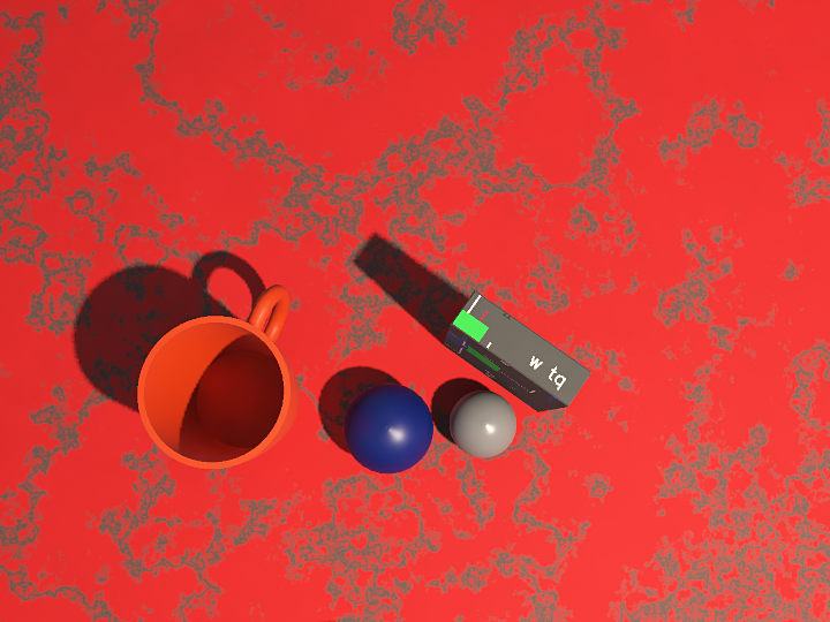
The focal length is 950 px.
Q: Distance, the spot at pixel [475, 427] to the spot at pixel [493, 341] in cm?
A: 9.2 centimeters
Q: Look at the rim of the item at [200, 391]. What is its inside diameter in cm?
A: 7.7 centimeters
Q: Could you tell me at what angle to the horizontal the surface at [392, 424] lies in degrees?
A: 8 deg
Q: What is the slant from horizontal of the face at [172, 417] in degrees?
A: 86 deg
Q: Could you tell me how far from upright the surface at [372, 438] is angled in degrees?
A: 67 deg
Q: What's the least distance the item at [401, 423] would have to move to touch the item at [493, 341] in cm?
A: 3.7 centimeters
